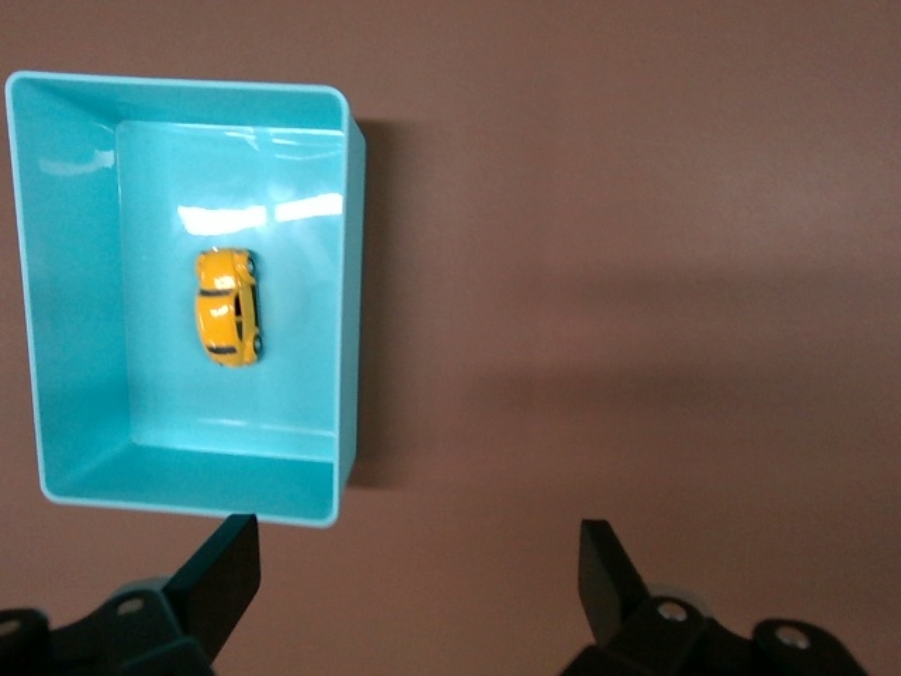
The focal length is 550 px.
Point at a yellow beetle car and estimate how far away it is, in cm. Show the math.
Pixel: (225, 307)
Endpoints: (222, 250), (230, 366)
Size in the image = √((230 − 222)² + (366 − 250)²) = 116 px
Physical size ≈ 10.1 cm
Distance from the camera = focal length × physical size / size in the image = 550 × 10.1 / 116 = 47.9 cm
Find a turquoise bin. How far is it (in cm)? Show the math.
Pixel: (72, 282)
Endpoints: (173, 511), (187, 82)
Size in the image = √((187 − 173)² + (511 − 82)²) = 429 px
Physical size ≈ 31.8 cm
Distance from the camera = focal length × physical size / size in the image = 550 × 31.8 / 429 = 40.8 cm
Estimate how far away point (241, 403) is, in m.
0.511
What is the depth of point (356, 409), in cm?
50.4
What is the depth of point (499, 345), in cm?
48.7
